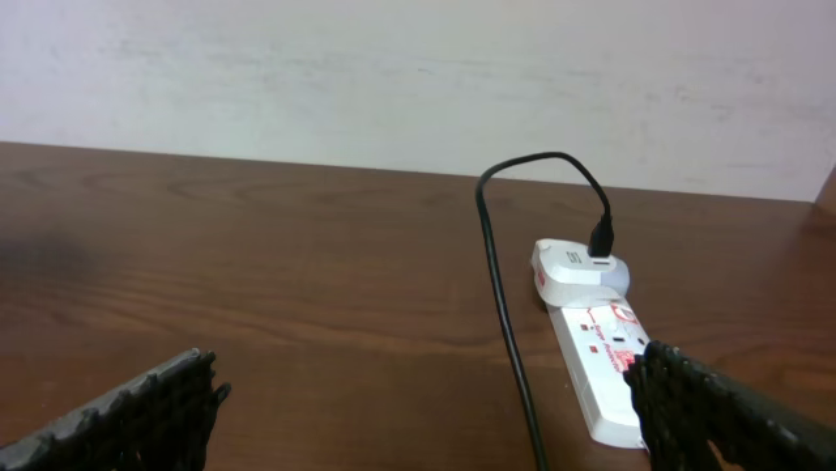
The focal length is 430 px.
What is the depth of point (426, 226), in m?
0.47
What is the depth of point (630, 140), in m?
0.56
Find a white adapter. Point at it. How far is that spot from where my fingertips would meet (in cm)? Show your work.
Where the fingertips would meet: at (413, 389), depth ≈ 9.5 cm
White adapter: at (581, 281), depth ≈ 32.9 cm
Ahead = object depth − fingertip depth = 32.9 − 9.5 = 23.4 cm
Right of the fingertips ≈ 13.1 cm
Down from the fingertips ≈ 0.3 cm
Distance = √(ahead² + right² + down²) = √(23.4² + 13.1² + 0.3²) = 26.8 cm
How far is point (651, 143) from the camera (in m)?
0.56
